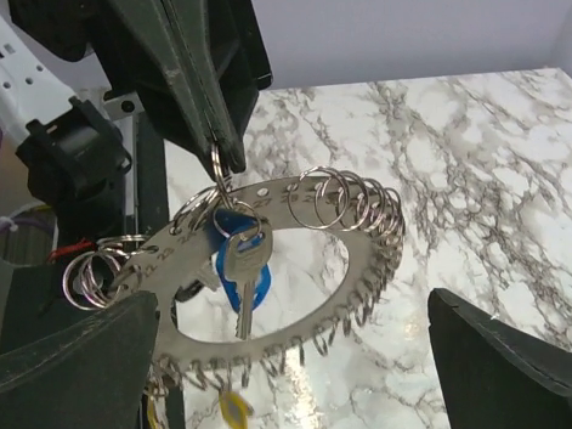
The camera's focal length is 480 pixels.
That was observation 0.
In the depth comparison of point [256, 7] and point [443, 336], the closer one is point [443, 336].
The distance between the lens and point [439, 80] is 807 millimeters.
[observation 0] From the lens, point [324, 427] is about 404 millimeters away.
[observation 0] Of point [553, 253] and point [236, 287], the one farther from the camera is point [553, 253].
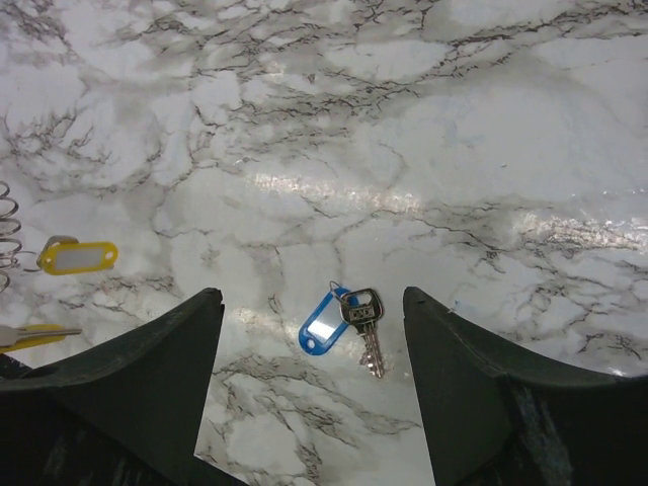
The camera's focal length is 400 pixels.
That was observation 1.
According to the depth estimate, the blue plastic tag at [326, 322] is 250 millimeters from the camera.
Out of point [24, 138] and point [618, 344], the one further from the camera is point [24, 138].
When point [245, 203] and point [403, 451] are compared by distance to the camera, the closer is point [403, 451].
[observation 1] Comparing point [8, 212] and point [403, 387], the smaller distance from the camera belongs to point [403, 387].
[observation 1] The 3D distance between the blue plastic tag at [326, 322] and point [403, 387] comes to 60 millimeters.
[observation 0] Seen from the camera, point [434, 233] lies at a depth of 565 millimeters.
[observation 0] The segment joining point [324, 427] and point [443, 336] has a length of 316 millimeters.
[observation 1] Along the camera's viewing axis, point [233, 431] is 271 millimeters out.
